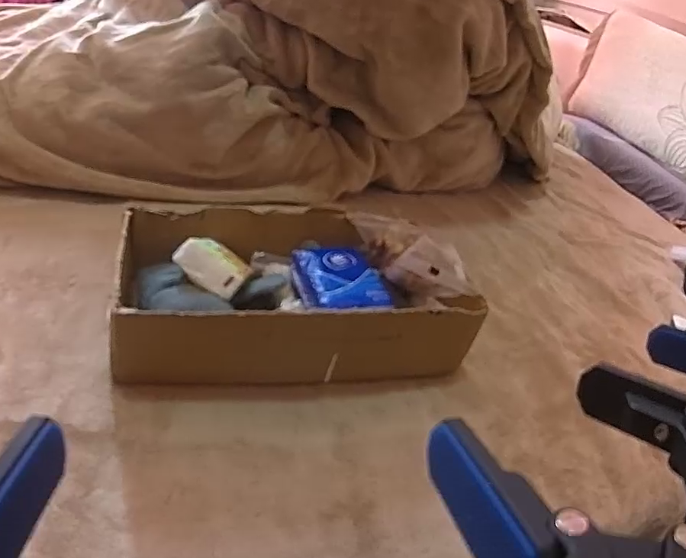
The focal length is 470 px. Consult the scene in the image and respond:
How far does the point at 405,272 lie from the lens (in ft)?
1.048

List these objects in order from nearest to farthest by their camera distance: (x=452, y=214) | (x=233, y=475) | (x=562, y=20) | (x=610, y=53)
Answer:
(x=233, y=475) → (x=452, y=214) → (x=610, y=53) → (x=562, y=20)

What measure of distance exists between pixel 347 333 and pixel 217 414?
9.7cm

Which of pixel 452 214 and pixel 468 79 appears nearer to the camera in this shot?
pixel 468 79

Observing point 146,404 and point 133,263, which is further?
point 133,263

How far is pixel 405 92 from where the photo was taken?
49.9 centimetres

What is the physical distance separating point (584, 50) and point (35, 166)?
1656 mm

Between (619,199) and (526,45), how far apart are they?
1.834 ft

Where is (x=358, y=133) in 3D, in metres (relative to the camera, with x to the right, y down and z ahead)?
(0.024, -0.182, 0.574)

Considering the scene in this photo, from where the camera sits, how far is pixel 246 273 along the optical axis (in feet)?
1.107

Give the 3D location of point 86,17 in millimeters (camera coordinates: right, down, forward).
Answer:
(-370, -414, 562)

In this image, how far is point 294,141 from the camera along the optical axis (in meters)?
0.536

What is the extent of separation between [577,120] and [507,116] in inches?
30.83

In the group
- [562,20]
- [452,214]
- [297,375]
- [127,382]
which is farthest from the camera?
[562,20]

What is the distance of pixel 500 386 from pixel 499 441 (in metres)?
0.055

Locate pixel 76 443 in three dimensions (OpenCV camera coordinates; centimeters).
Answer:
(-15.3, 9.8, 23.1)

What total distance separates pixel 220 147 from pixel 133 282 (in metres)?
0.220

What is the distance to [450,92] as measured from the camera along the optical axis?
0.514 metres

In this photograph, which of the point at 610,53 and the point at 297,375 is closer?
the point at 297,375

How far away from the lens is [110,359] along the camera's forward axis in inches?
11.25

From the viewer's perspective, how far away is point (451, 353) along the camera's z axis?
1.118ft

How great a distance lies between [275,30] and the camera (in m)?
0.506

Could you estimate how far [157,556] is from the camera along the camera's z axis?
20.0cm
